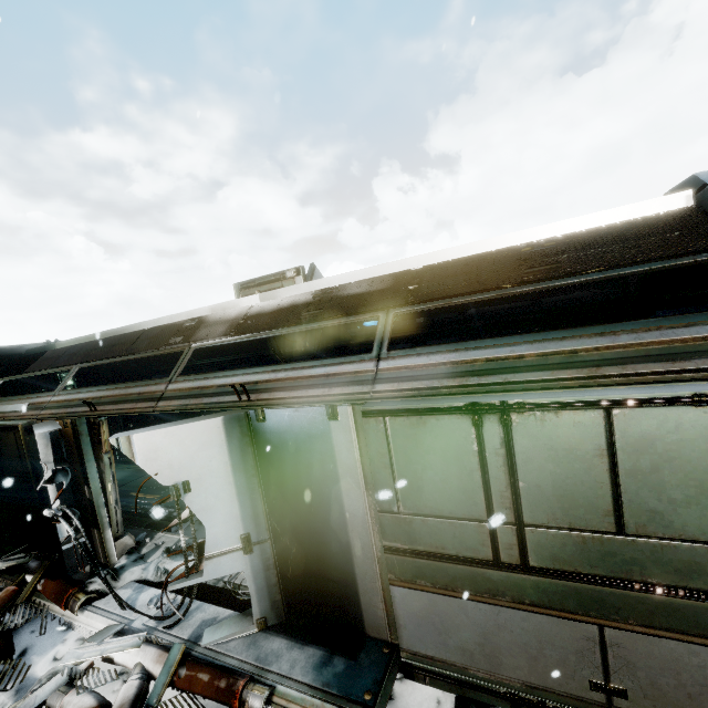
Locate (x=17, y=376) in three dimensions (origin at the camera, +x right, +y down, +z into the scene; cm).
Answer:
(-843, 57, 886)

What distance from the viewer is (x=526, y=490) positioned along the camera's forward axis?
2916mm

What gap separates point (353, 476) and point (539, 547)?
1.79 m

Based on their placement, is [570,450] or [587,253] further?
[587,253]

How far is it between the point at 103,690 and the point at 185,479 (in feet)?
9.10

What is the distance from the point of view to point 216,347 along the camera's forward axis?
13.4 m

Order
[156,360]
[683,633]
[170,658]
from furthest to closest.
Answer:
[156,360], [170,658], [683,633]

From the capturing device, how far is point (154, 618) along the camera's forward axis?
4.80 m

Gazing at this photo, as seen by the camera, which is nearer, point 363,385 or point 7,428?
point 363,385

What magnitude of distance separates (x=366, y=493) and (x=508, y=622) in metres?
1.64

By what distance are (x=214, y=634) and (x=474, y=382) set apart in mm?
4339

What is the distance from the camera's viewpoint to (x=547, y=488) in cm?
284

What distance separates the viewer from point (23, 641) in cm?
510

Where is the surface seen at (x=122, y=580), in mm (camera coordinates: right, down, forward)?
(-3754, 3665, 5734)

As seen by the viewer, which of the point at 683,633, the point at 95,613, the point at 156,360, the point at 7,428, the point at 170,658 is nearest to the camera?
the point at 683,633

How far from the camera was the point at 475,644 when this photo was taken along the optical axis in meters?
3.30

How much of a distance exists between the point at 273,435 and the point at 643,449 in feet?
11.4

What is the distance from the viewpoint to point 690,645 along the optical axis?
101 inches

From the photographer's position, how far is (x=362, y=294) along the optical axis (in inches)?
237

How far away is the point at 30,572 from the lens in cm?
624

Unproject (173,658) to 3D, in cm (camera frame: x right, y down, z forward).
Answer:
(-208, 350, 406)

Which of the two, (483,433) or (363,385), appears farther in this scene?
(363,385)

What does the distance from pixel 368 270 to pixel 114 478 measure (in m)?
5.95
